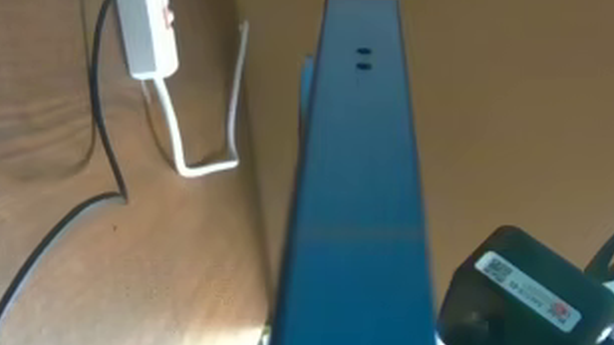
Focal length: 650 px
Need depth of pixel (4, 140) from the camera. 0.371 meters
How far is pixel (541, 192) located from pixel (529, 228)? 0.055 meters
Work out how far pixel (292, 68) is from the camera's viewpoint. 0.946 meters
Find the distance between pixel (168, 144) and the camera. 0.624 meters
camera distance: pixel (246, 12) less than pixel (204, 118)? no
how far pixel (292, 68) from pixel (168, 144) 0.361 meters
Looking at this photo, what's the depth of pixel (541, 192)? 0.901 meters
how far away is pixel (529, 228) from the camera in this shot 0.912 meters
